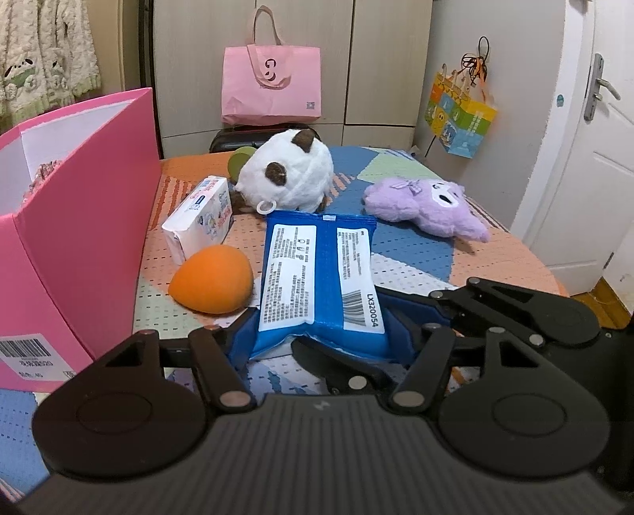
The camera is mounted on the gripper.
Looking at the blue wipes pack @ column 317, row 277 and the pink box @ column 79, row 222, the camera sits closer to the pink box.
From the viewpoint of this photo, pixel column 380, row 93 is 105.5 cm away.
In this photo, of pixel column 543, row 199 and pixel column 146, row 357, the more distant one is pixel column 543, row 199.
